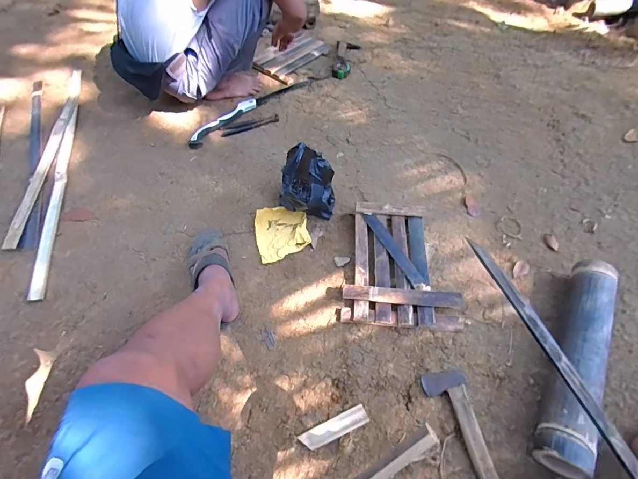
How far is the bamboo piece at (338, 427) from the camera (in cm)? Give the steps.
Opposite edges: (302, 444), (366, 411)
Actual size ≈ 14.5 cm
Size in pixels = sqrt((366 - 302)^2 + (444 - 411)^2) = 72 px
Focal length ≈ 350 px
Depth = focal length * actual size / size in pixels = 350 * 14.5 / 72 = 70.5 cm
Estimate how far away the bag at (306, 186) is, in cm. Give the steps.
Opposite edges: (306, 145), (306, 213)
Actual size ≈ 19.0 cm
Size in pixels = 213 - 145 = 68 px
Depth = focal length * actual size / size in pixels = 350 * 19.0 / 68 = 97.8 cm
